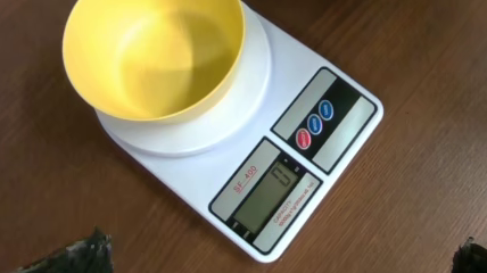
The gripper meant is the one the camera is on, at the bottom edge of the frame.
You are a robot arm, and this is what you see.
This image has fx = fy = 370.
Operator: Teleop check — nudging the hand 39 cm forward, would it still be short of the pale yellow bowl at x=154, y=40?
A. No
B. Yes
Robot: A
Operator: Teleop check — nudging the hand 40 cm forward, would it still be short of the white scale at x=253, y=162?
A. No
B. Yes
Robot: A
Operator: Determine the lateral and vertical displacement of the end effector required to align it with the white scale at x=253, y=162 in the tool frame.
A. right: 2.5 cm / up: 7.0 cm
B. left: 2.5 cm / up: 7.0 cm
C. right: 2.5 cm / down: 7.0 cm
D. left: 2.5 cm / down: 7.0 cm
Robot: D
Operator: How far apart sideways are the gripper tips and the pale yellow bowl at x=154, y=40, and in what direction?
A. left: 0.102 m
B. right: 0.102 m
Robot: A
